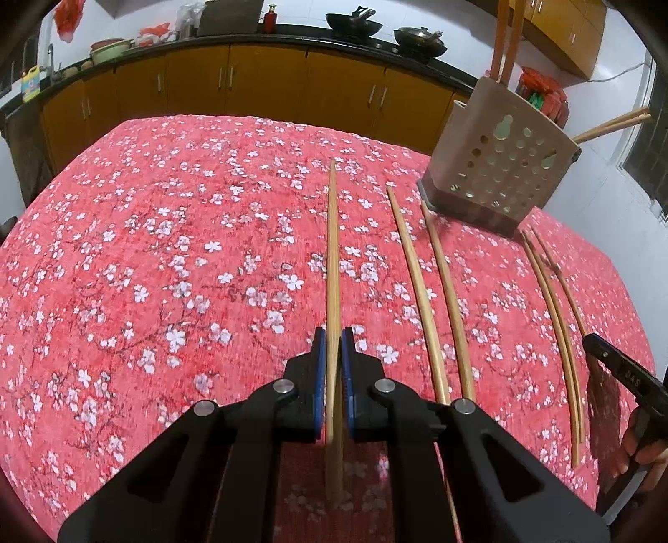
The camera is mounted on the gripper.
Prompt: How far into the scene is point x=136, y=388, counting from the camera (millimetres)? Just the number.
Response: 87

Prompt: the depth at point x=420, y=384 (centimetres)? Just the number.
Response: 12.3

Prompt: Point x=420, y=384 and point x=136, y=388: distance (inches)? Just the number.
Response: 5.7

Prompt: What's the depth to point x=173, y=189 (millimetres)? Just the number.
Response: 177

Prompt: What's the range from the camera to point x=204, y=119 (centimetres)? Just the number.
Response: 27.5

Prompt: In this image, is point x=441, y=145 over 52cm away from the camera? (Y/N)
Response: N

